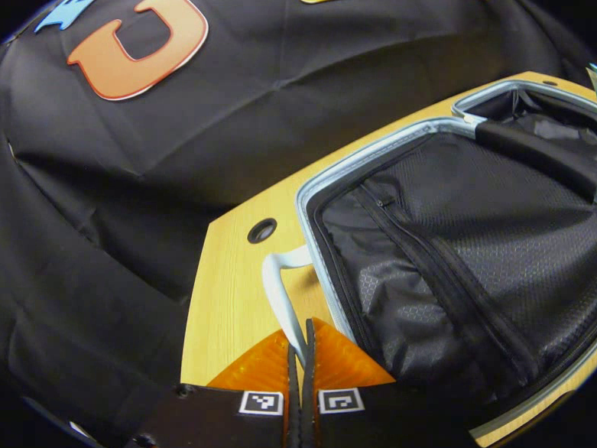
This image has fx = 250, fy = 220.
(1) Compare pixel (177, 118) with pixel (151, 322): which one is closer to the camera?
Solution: Pixel (177, 118)
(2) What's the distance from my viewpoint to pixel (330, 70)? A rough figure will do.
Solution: 0.36 metres
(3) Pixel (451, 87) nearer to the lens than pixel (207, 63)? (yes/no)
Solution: No
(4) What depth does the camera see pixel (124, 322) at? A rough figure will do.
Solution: 0.41 metres
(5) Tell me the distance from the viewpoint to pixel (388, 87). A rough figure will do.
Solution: 0.39 metres
